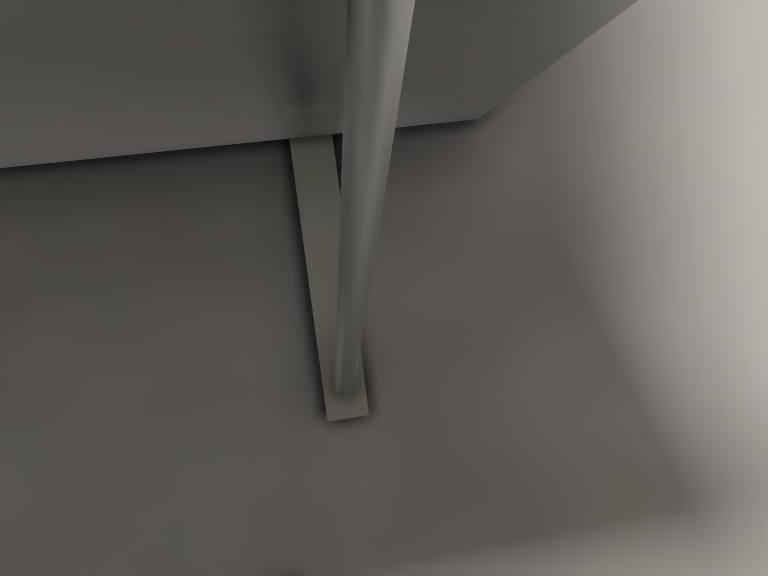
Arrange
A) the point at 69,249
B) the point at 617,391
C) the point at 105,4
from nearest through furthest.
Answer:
the point at 105,4, the point at 69,249, the point at 617,391

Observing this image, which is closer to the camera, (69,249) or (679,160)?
(69,249)

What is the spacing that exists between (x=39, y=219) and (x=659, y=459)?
0.393 metres

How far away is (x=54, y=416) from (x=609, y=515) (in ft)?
1.097

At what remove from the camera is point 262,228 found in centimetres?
37.0

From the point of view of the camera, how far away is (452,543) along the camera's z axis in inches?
15.55

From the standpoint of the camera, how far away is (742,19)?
408 millimetres

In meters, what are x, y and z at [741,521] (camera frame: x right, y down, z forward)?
(0.232, 0.151, 0.423)

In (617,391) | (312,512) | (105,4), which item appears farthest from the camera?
(617,391)

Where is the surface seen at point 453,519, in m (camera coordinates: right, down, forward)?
(0.042, 0.140, 0.394)

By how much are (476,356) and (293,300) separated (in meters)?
0.114

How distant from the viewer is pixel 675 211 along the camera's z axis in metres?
0.407

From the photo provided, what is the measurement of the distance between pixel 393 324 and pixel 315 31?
0.213m

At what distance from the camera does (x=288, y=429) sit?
1.238 ft

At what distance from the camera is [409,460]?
38.9cm

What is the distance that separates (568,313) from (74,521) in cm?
30.9

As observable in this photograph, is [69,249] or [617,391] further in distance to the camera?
[617,391]

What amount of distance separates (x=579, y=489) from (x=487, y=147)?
21.8 cm

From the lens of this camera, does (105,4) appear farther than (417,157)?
No

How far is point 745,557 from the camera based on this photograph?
425 mm

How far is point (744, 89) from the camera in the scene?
16.14 inches

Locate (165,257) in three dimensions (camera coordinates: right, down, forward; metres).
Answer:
(-0.122, -0.017, 0.363)

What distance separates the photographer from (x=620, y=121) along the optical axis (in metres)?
0.399
